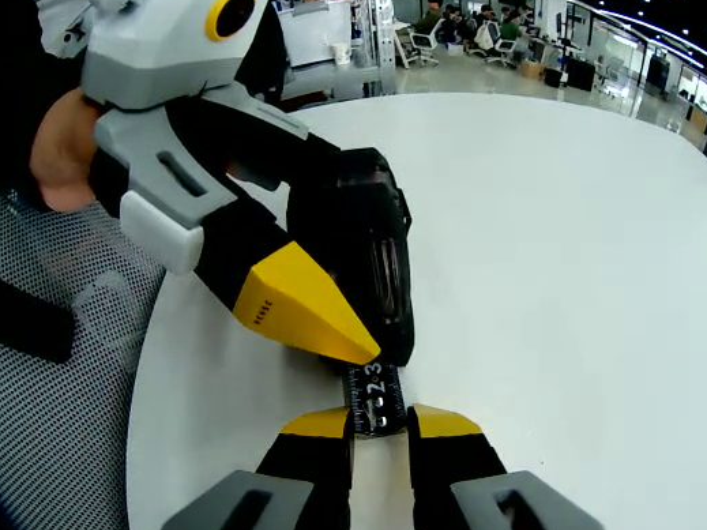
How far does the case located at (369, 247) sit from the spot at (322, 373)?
around 0.076 m

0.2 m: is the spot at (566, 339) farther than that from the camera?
no

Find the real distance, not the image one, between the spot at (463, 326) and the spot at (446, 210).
around 0.097 m

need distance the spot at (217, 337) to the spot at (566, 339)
around 0.208 m

